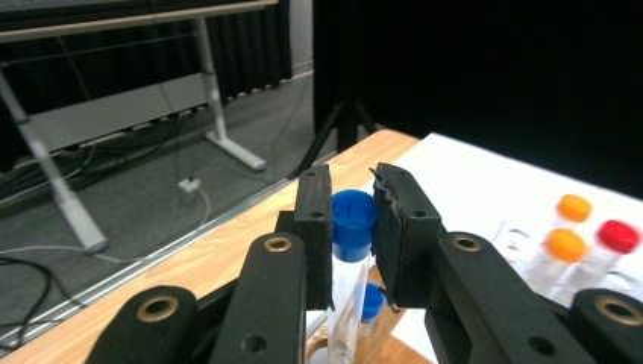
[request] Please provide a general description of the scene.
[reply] A black two-fingered gripper is positioned over a table, with a clear, capped tube between its fingers. Further capped containers stand on a white surface to the right. A desk with metal legs, loose cables and dark curtains are visible in the background.
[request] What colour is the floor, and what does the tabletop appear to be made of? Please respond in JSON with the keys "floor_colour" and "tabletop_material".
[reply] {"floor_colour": "grey", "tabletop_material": "wood"}
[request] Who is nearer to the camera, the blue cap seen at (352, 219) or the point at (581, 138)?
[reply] the blue cap seen at (352, 219)
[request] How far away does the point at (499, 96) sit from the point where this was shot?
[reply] 1.000 m
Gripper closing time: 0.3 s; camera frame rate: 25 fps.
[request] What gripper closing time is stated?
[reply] 0.3 s
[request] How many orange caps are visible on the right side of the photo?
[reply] Two orange caps.
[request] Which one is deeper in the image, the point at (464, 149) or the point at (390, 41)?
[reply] the point at (390, 41)
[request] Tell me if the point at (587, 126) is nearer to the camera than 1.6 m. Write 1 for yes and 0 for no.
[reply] 1
